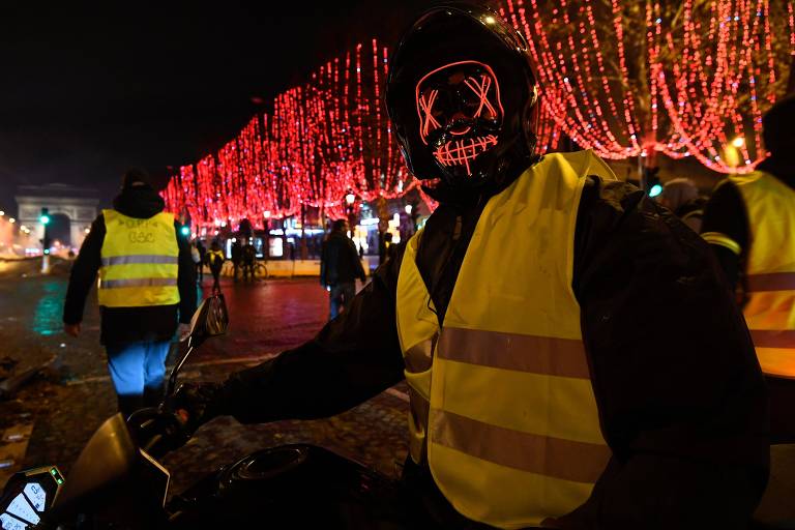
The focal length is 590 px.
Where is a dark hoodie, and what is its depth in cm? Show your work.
Pixel: (131, 316)
Opposite edges: (127, 187), (131, 341)
Span in pixels = sqrt((131 - 127)^2 + (341 - 187)^2) = 154 px
Actual span: about 104.2 cm
Distance = focal length * actual span / span in pixels = 590 * 104.2 / 154 = 399.2 cm
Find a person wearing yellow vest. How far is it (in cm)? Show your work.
Pixel: (134, 288)
Opposite edges: (134, 170), (134, 410)
Span in pixels = 410 - 170 = 240 px
Actual span: about 163.9 cm
Distance = focal length * actual span / span in pixels = 590 * 163.9 / 240 = 402.9 cm
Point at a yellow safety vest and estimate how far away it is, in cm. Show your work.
Pixel: (139, 261)
Opposite edges: (137, 306), (140, 219)
Span in pixels = sqrt((140 - 137)^2 + (306 - 219)^2) = 87 px
Actual span: about 59.6 cm
Distance = focal length * actual span / span in pixels = 590 * 59.6 / 87 = 404.2 cm
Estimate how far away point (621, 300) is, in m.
1.442
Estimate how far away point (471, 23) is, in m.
1.863
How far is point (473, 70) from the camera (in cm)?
184.1
